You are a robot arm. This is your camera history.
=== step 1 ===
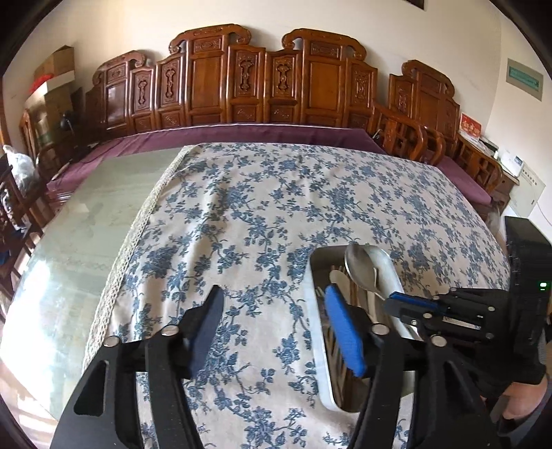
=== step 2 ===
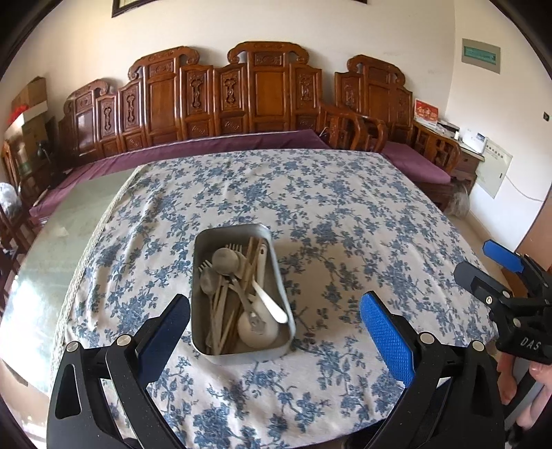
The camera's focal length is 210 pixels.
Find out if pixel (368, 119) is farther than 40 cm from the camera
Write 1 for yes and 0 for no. 1
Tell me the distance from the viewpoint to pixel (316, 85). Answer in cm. Approximately 113.2 cm
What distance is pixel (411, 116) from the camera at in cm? Approximately 126.2 cm
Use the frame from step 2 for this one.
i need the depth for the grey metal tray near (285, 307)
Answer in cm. Approximately 25.9 cm
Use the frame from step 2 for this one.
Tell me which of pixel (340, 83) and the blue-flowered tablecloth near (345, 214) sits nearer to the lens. The blue-flowered tablecloth near (345, 214)
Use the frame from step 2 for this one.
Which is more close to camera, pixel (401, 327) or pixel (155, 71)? Pixel (401, 327)
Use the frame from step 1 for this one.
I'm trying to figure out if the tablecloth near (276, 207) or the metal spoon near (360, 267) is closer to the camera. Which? The metal spoon
